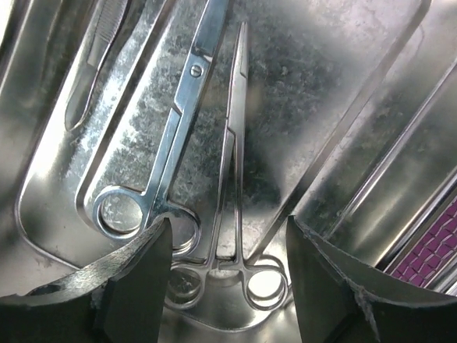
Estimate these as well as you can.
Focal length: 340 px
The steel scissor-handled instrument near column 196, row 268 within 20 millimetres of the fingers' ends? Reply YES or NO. NO
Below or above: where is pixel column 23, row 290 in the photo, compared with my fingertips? below
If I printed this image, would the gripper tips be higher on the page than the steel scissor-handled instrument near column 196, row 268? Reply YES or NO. YES
